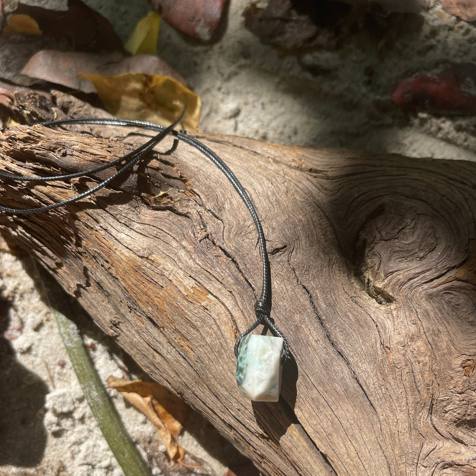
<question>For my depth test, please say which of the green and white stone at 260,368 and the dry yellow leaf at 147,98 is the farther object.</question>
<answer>The dry yellow leaf, by depth.</answer>
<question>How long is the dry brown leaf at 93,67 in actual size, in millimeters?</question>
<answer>Probably 74 mm.</answer>
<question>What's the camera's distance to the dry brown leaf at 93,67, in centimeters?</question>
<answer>It's about 29.2 cm away.</answer>
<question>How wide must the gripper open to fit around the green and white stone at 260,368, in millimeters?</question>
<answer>About 16 mm, judging by the image.</answer>
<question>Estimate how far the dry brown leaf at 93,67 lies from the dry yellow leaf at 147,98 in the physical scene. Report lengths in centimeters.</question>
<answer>Best guess: 2.8 cm.</answer>
